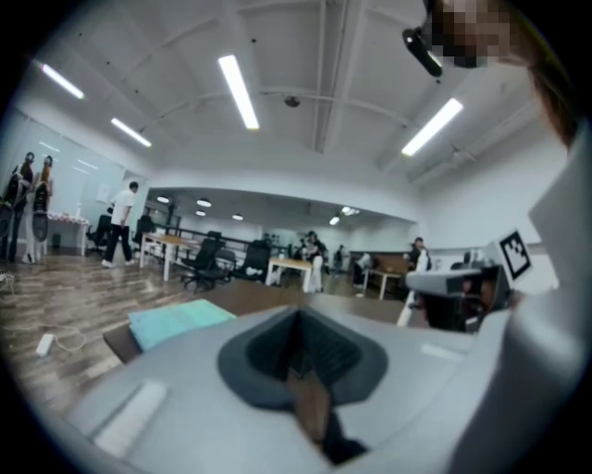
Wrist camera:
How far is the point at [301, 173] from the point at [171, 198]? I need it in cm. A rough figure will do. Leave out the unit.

501

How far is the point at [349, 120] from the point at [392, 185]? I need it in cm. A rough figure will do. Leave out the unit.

179

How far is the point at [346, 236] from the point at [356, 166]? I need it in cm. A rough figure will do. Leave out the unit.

250

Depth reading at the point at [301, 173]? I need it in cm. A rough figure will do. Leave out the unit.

292

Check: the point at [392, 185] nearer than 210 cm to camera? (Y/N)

N.

